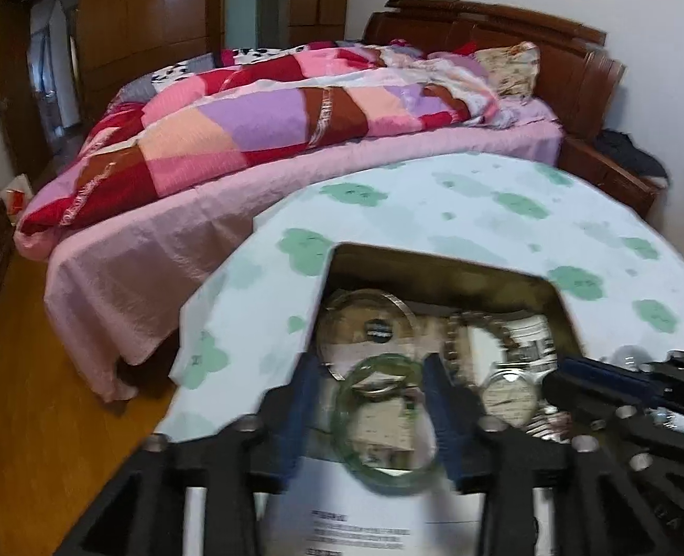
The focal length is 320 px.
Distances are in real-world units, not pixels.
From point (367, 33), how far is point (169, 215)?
2.54 metres

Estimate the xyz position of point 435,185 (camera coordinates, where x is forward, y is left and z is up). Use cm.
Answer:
(33.4, -10.2, 10.2)

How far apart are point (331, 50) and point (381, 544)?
135.5 cm

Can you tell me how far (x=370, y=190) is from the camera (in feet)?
1.04

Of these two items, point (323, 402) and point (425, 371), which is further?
point (323, 402)

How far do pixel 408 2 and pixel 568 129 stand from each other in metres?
1.63

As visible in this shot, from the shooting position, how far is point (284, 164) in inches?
27.39

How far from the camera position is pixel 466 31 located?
144.4cm

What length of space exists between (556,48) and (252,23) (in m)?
3.21

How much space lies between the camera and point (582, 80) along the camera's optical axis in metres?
0.99

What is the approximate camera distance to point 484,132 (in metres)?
0.98

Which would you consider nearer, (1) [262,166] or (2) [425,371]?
(2) [425,371]

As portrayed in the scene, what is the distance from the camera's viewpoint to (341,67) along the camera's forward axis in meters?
0.97

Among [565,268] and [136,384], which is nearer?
[565,268]

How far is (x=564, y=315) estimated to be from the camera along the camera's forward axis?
161 millimetres

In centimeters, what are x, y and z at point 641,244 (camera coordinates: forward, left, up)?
(27.8, -38.2, 4.4)

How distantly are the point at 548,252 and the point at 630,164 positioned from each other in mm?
1326

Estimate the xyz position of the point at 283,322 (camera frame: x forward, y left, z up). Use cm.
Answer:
(19.6, 3.6, -2.7)

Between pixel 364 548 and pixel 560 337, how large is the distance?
161 mm

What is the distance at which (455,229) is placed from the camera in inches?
11.11

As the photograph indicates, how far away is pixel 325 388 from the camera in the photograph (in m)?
0.17

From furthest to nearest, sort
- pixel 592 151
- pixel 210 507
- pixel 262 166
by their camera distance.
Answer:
pixel 592 151 > pixel 262 166 > pixel 210 507

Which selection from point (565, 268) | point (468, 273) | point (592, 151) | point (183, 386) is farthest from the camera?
point (592, 151)
